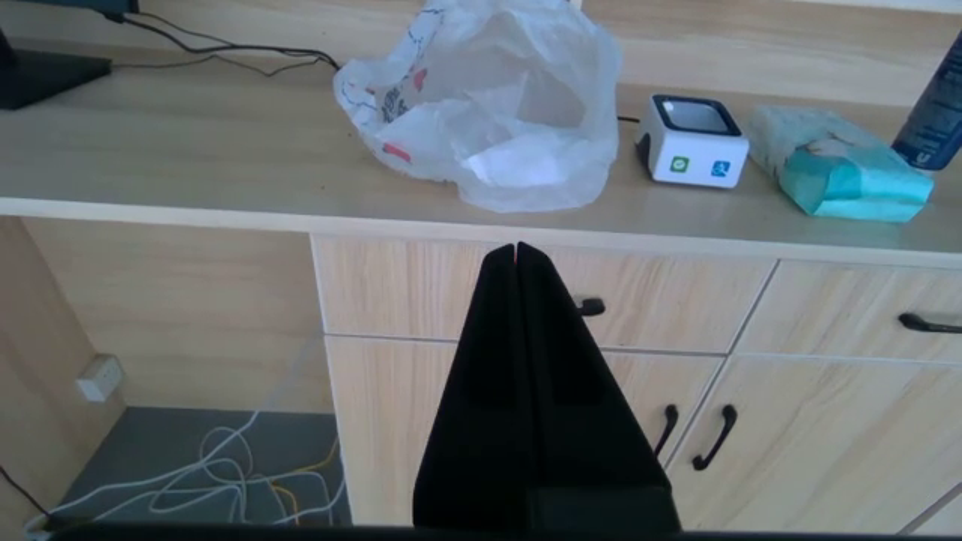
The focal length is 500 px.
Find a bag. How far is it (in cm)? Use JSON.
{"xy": [483, 111], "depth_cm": 39.0}
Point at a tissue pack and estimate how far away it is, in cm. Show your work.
Location: (844, 175)
Edges: (749, 123), (914, 216)
Size in the image = sqrt((914 - 749)^2 + (216 - 123)^2) = 189 px
True size: about 20.0 cm
Depth = focal length * true size / size in the image = 500 * 20.0 / 189 = 52.9 cm
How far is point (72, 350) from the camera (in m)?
1.111
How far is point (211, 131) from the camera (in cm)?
56.0
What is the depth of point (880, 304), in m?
0.519
